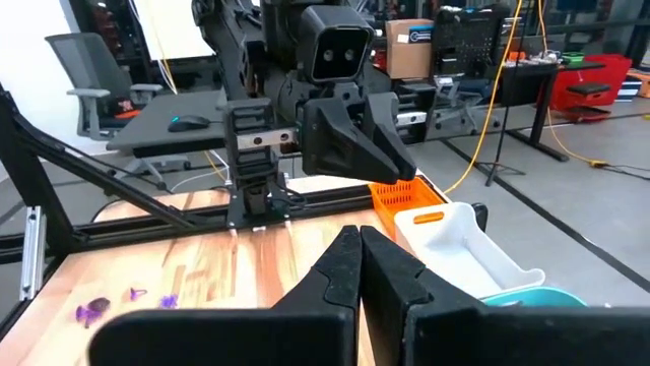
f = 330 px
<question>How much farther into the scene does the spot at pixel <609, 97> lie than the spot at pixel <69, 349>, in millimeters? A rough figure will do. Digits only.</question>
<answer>3117</answer>
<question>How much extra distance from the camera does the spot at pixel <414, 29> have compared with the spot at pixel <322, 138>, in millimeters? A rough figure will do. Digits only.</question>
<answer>1864</answer>
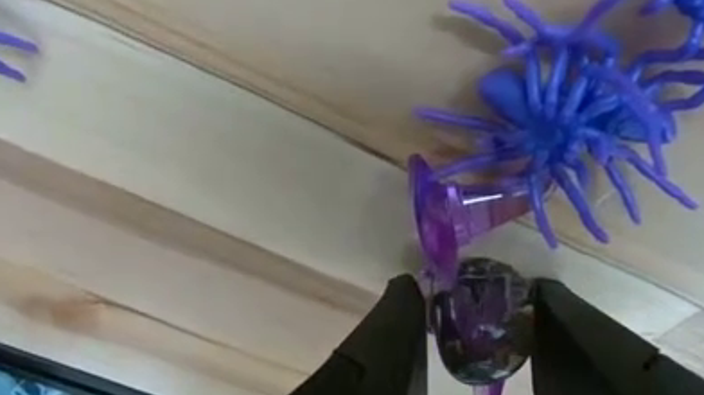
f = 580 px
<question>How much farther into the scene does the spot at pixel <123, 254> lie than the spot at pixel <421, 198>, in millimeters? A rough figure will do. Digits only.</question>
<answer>42</answer>
